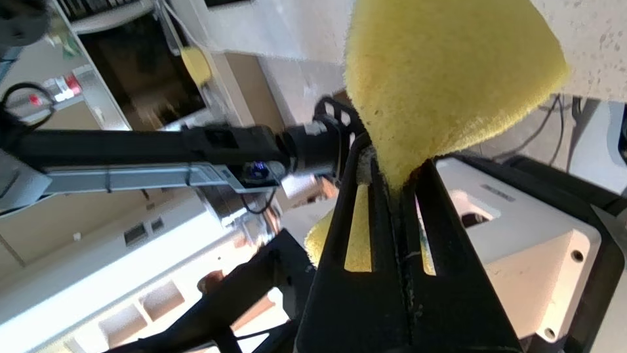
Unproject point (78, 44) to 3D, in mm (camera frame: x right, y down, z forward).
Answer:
(-718, -405, 1335)

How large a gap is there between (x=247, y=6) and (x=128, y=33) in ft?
2.480

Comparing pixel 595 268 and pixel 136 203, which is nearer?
pixel 595 268

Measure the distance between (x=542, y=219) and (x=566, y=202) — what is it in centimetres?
5.2

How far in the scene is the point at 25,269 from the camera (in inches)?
136.81

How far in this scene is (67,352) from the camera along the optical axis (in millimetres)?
3506

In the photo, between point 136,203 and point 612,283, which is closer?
point 612,283

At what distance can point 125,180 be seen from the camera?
54.5 centimetres

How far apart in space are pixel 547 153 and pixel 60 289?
3378mm

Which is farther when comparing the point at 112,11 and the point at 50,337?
the point at 50,337

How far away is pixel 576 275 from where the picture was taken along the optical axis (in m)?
0.387

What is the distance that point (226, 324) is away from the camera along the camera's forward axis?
0.364 meters

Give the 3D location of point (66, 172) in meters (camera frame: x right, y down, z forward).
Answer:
(-0.282, -0.005, 0.505)

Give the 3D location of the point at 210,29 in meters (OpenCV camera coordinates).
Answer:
(-0.272, -0.390, 1.131)

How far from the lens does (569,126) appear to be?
1.094 m

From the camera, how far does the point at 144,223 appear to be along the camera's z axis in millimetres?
3683

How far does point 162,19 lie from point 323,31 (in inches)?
34.44

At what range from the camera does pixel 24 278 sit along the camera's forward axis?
342.5cm

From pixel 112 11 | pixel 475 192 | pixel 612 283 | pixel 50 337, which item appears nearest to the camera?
pixel 612 283

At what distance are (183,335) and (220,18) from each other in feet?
2.701

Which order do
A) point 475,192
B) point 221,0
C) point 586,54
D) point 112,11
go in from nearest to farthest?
point 586,54
point 475,192
point 221,0
point 112,11

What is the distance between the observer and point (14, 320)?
3131 millimetres

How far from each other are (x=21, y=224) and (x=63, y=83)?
245.0cm
